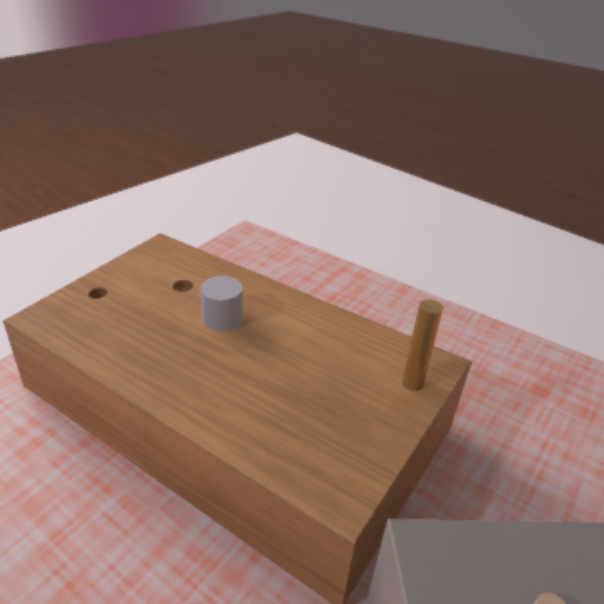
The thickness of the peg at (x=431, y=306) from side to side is 10 millimetres.
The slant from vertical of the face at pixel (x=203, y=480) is 0°.
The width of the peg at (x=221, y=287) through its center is 22 millimetres.
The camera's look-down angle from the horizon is 36°.
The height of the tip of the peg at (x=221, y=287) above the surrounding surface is 21 millimetres.
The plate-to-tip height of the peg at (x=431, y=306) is 47 millimetres.
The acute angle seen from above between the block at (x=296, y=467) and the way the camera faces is 60°.
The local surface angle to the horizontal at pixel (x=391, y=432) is 0°.
